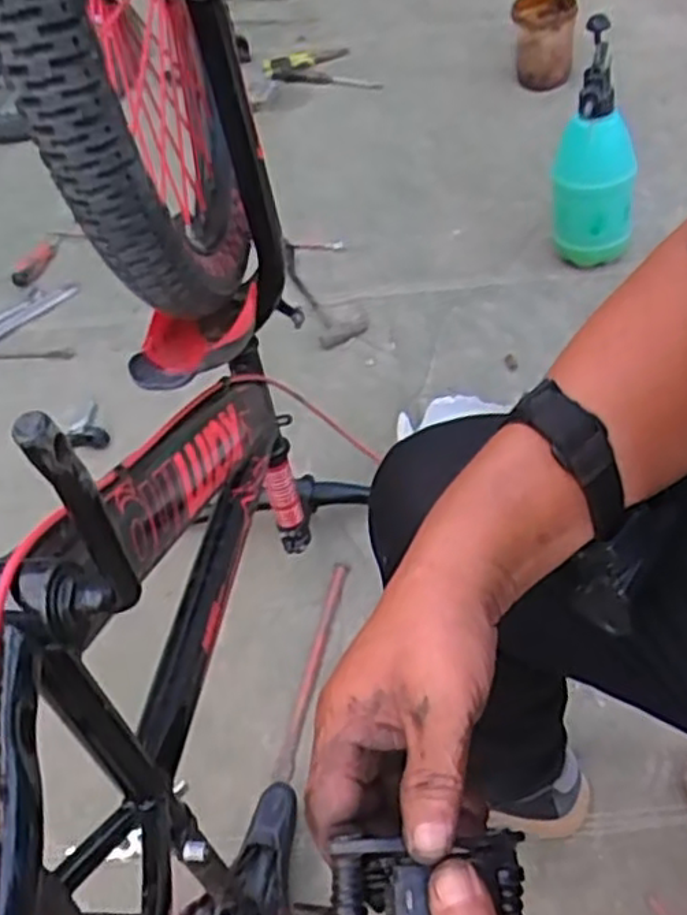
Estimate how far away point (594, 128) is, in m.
1.13
